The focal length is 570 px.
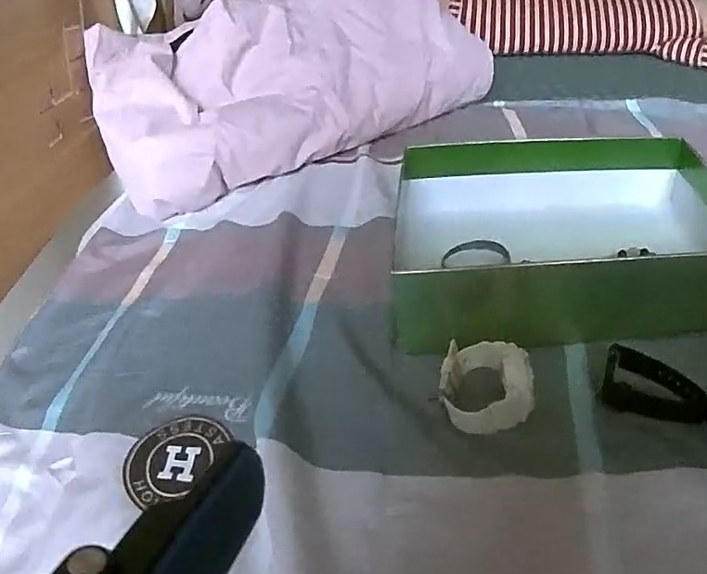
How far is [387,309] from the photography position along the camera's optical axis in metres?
0.44

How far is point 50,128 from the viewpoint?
57.5cm

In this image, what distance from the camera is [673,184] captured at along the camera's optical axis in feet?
1.59

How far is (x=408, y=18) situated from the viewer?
729 mm

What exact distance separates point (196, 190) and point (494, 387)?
403mm

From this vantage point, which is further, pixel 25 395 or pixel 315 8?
pixel 315 8

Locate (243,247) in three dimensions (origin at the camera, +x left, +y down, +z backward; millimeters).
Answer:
(107, -38, -543)

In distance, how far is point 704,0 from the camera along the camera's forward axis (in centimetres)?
87.0

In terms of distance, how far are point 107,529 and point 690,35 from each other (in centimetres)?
116.6

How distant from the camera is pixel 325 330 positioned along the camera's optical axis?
43.1 cm

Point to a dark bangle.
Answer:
(479, 246)

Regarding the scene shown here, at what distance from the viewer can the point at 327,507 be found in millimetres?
307

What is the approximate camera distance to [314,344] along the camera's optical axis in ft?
1.38

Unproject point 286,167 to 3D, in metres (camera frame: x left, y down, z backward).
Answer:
(0.080, -0.136, -0.646)

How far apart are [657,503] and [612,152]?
13.62 inches

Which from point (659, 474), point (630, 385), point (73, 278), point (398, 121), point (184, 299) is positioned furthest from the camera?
point (398, 121)

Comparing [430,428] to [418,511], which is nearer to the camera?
[418,511]

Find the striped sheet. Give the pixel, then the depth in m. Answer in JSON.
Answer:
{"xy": [394, 532], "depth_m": 0.287}

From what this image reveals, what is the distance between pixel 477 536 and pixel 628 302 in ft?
0.61

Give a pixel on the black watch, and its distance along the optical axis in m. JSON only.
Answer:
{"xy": [657, 389], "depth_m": 0.327}

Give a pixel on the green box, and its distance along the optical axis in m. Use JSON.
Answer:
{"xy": [577, 299], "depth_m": 0.353}

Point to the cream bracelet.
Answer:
(488,389)
